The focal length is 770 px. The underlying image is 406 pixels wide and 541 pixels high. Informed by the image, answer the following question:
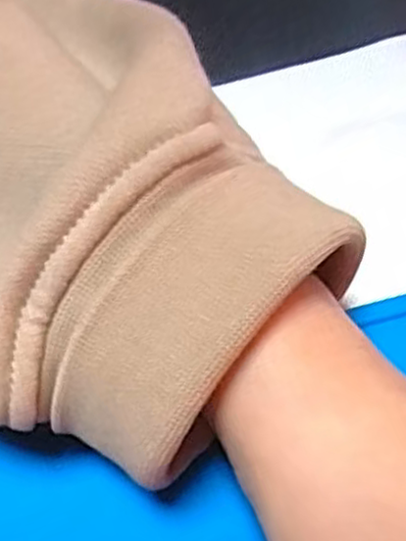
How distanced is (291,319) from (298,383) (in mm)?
13

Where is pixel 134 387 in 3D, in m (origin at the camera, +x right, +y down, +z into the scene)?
(-0.013, 0.022, 0.145)

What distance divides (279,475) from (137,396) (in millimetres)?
32

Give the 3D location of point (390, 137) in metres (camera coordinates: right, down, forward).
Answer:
(0.057, -0.041, 0.241)

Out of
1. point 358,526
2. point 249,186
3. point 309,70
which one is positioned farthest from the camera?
point 309,70

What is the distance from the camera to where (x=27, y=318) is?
0.485 feet

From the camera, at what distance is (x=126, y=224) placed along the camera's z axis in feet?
0.48

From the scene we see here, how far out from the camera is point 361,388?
152 millimetres

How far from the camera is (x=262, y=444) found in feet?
0.49

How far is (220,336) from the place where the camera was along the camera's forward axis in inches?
5.53

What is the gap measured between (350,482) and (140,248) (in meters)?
0.06

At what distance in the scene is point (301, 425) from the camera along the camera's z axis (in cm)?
14.7

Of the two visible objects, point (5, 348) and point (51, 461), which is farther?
point (51, 461)

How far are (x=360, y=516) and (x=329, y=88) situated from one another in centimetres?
14.6

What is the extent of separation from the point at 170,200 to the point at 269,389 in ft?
0.14

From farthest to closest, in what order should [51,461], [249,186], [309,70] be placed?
[309,70] → [51,461] → [249,186]

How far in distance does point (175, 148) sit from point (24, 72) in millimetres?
44

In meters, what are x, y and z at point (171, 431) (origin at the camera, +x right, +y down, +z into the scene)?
(-0.006, 0.031, 0.145)

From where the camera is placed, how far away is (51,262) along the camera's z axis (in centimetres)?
14.6

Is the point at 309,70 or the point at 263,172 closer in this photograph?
the point at 263,172

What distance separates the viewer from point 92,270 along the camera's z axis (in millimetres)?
146

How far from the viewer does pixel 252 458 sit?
151mm

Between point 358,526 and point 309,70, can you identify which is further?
point 309,70
